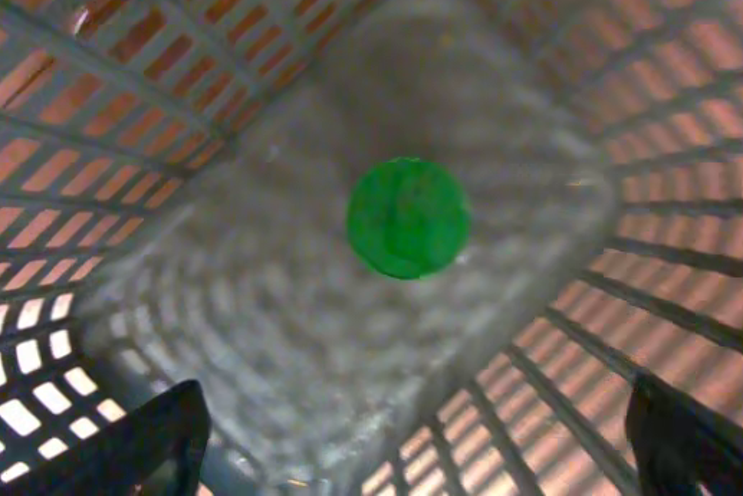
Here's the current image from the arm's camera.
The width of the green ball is 66 mm.
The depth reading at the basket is 254 mm.
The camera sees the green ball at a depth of 248 mm.
